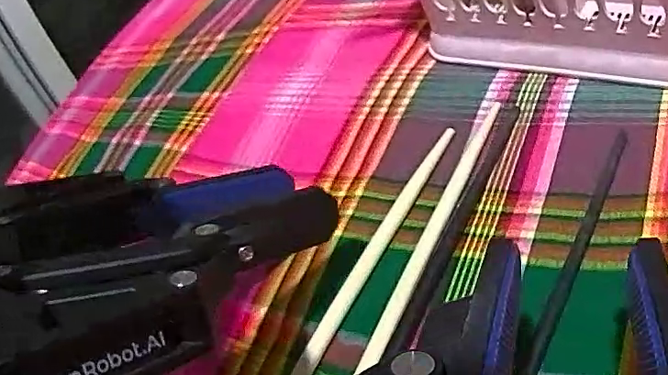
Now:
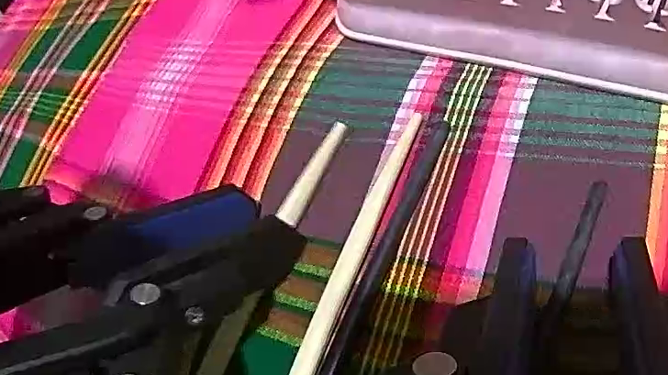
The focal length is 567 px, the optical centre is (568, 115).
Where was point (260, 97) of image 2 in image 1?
[374, 102]
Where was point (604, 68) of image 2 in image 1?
[622, 67]
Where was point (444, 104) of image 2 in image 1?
[514, 98]
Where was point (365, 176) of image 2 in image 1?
[461, 147]
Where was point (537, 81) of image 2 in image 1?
[579, 80]
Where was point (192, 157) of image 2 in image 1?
[317, 146]
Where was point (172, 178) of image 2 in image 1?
[300, 161]
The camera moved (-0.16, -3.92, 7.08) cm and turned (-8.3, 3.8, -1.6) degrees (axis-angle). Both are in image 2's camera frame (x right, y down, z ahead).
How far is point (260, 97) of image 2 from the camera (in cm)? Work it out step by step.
In image 1: (374, 102)
Lens distortion: too large to triangulate
Estimated depth ≈ 17.3 cm
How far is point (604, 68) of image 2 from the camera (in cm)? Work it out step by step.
In image 1: (622, 67)
Lens distortion: small
Corrected for the turn = (622, 67) rotated by (8.3, -3.8, 1.6) degrees = (587, -16)
Parallax in y = -16 - 68 = -84 px
Pixels from centre = -16 - 115 = -131 px
Depth = (focal length * move down - pixels from centre * move ahead) / parallax = (567 * (-3.92) - (-131) * 7.08) / (-84) = (-2222.64 - (-927.48)) / (-84) = -1295.16 / (-84) = 15.4 cm
